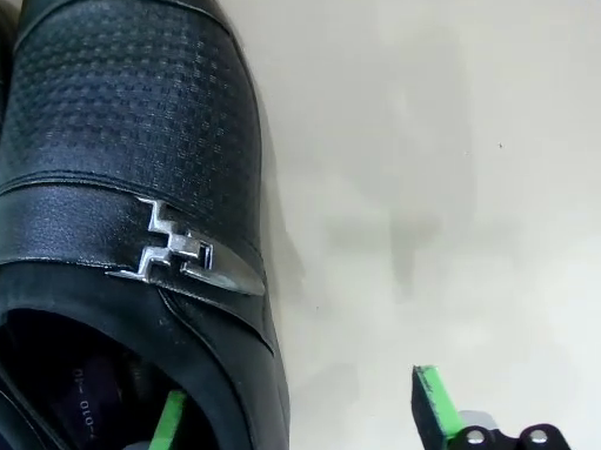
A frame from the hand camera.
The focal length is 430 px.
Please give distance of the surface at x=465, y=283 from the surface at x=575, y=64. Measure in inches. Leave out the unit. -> 3.9
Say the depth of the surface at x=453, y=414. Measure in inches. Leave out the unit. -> 3.9
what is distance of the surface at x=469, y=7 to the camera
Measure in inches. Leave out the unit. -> 5.5
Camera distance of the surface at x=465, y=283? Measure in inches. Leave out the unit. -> 6.4
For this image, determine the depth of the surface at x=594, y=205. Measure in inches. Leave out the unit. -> 5.6
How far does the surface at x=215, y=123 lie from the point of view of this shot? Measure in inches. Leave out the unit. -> 5.4
